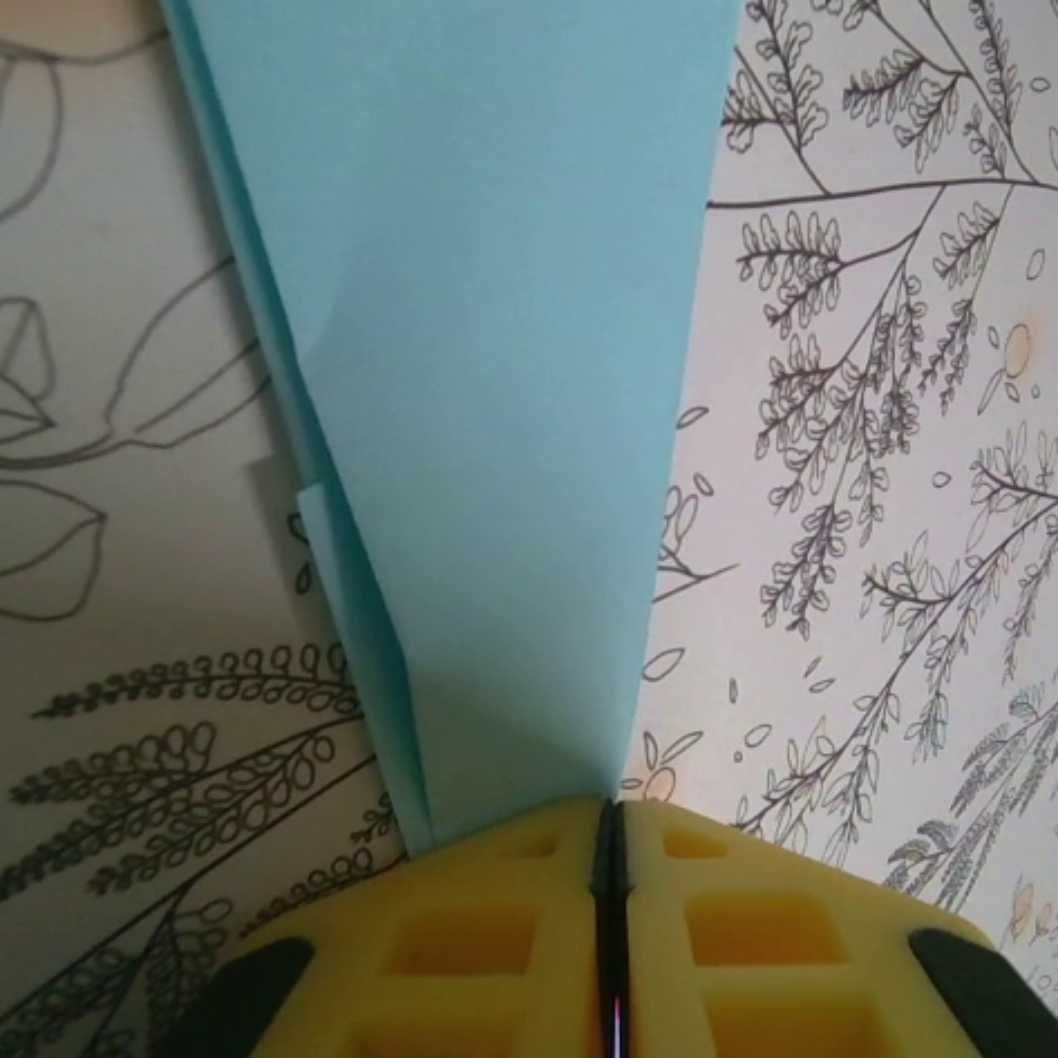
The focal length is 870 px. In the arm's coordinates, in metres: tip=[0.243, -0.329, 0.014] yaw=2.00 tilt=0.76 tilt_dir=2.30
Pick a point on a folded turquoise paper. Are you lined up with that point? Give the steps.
Folded turquoise paper: at (495, 388)
Where the gripper would land if lowered vertically: (595, 833)
Offset right in the image ~ -0.014 m
Offset up in the image ~ 0.049 m
Image right, in the arm's axes = (cos(yaw), sin(yaw)) = (cos(2.00), sin(2.00)) = (-0.416, 0.909)
Image up, in the arm's axes = (-sin(yaw), cos(yaw)) = (-0.909, -0.416)
Move = offset right * image right + offset up * image up = -0.014 * (-0.416, 0.909) + 0.049 * (-0.909, -0.416) = (-0.039, -0.033) m
New position = tip + move = (0.243, -0.329) + (-0.039, -0.033) = (0.204, -0.362) m
Length of the move = sqrt((-0.039)**2 + (-0.033)**2) = 0.051 m
Lined up (within 0.02 m)? 0.051 >= 0.02, so no
